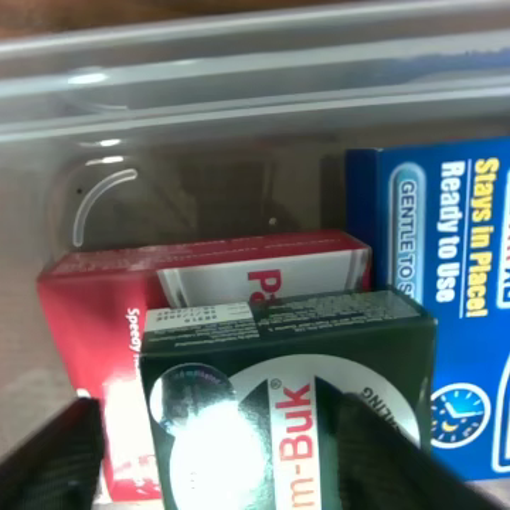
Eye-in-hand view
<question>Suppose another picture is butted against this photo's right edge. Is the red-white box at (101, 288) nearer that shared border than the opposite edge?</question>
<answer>No.</answer>
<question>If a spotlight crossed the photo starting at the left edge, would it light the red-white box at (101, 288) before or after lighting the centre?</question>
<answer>Before.</answer>
